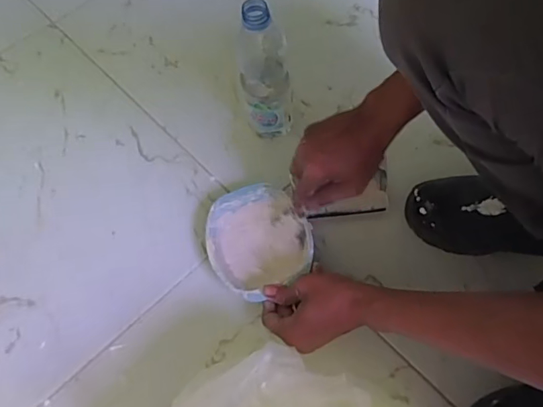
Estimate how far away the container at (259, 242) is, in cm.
62.3
